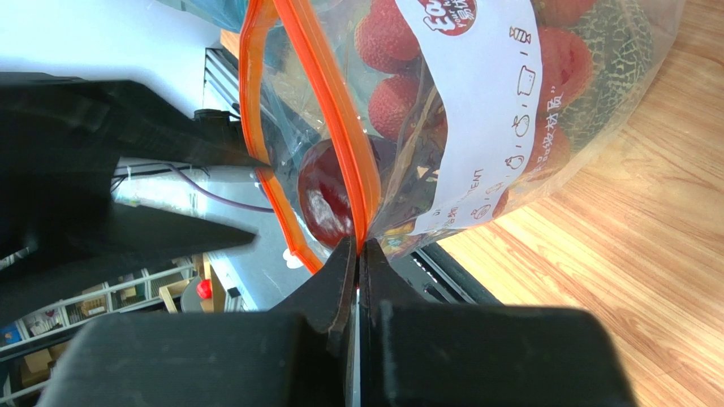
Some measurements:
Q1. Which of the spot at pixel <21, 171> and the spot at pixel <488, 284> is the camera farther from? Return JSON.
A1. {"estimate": "spot at pixel <488, 284>"}

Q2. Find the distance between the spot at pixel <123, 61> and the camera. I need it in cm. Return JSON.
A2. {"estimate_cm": 71.7}

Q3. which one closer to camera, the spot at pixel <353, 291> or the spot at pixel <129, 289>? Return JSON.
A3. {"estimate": "spot at pixel <353, 291>"}

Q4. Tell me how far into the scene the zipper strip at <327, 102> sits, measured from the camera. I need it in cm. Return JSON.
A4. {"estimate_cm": 11.3}

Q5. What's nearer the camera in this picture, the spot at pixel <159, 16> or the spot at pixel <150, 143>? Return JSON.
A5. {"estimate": "spot at pixel <150, 143>"}

